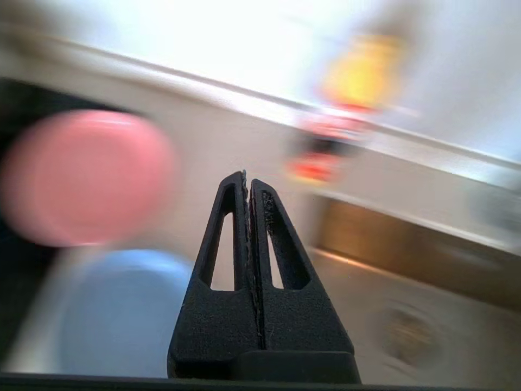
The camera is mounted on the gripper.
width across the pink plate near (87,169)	24.5 cm
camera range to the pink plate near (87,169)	51.6 cm
